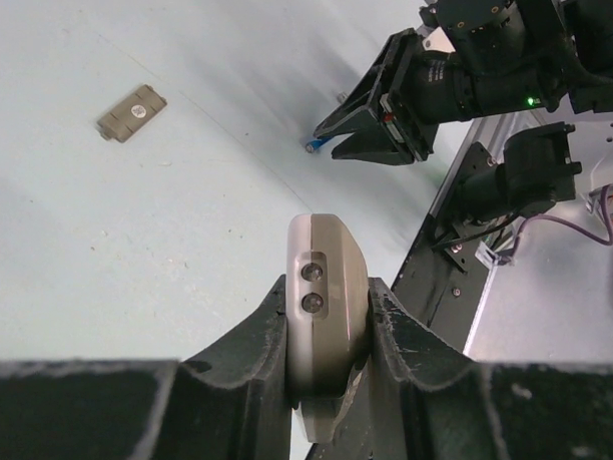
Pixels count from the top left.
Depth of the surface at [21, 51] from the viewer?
Its depth is about 335 mm.
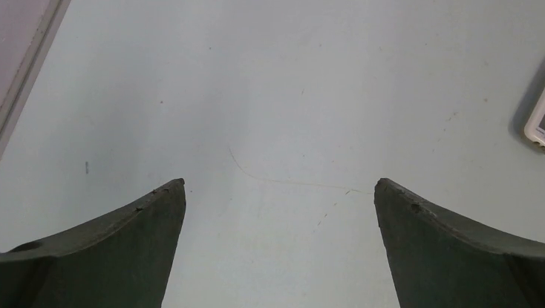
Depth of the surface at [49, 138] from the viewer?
Its depth is about 350 mm.
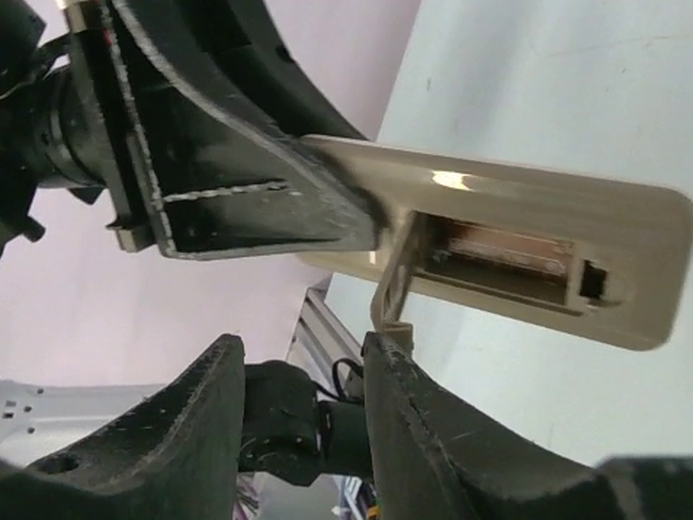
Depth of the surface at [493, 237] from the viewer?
Its depth is about 192 mm.
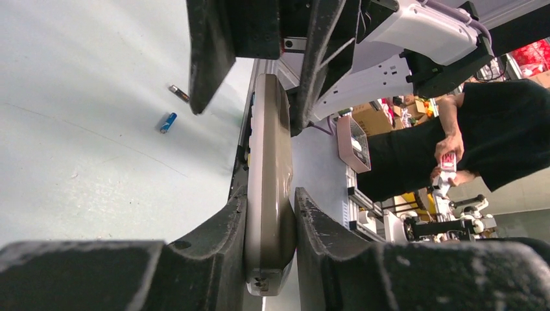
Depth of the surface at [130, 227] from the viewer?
Its depth is about 379 mm.
